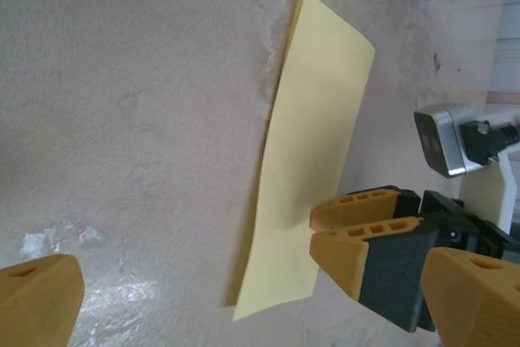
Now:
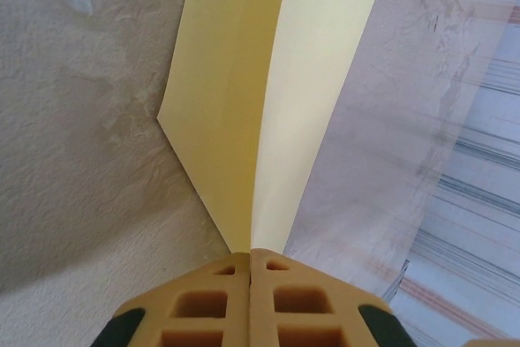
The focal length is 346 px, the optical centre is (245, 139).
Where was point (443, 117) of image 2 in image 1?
hidden
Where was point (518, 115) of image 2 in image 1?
[516, 176]
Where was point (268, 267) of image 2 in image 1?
on the gripper
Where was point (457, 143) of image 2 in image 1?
hidden
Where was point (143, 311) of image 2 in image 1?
on the gripper
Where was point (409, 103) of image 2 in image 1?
[408, 157]
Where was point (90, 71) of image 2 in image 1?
[264, 117]
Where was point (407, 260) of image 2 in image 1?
hidden
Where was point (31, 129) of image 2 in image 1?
[248, 136]
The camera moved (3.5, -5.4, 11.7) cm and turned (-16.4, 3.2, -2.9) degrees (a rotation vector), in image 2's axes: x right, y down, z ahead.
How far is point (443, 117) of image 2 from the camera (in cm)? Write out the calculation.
Match in image 1: hidden, so can't triangulate
Estimated depth ≈ 39.9 cm
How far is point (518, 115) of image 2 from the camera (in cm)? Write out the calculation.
Match in image 1: (516, 176)
Lens distortion: small
Without the rotation = (516, 176) rotated by (16.4, -3.2, 2.9) degrees = (488, 90)
Shift in x = 488 - 518 = -30 px
Pixels from centre = 488 - 245 = 243 px
Depth = (focal length × move right - pixels from centre × move ahead) / shift = (346 × 3.5 - 243 × 11.7) / (-30) = (1211 - 2843.1) / (-30) = -1632.1 / (-30) = 54.4 cm
